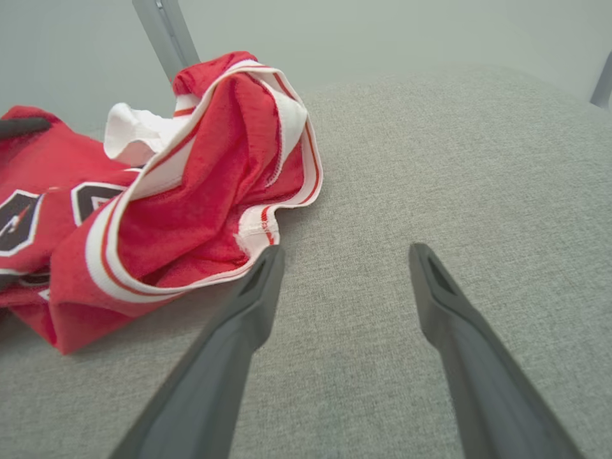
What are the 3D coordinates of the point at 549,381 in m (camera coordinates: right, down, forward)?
(0.102, 0.064, 0.121)

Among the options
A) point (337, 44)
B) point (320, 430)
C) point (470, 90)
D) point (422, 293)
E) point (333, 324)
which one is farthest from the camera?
point (337, 44)

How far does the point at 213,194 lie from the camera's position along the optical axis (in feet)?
0.515

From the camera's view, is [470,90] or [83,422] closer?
[83,422]

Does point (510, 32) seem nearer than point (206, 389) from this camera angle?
No

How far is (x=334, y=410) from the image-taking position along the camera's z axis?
0.425 ft

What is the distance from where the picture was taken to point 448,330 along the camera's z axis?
75mm

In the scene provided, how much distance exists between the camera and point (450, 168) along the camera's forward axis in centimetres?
21.6

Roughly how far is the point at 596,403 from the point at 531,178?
0.458 ft

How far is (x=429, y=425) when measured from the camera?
0.394ft

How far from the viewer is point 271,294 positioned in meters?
0.095

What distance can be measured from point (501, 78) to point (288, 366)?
1.172 ft

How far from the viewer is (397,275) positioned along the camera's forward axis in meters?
0.164

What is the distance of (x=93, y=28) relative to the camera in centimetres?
52.4

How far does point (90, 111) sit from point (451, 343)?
0.754 m

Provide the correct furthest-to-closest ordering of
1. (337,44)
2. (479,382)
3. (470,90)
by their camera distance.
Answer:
(337,44), (470,90), (479,382)

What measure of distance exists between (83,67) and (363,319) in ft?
2.205

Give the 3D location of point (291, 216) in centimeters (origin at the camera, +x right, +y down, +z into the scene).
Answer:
(-0.9, -0.8, 20.5)

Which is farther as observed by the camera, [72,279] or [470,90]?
[470,90]

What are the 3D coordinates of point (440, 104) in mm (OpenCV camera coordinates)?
(127, -119, 285)

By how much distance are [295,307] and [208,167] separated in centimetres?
8.0

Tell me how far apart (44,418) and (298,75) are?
0.600 metres

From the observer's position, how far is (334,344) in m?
0.147
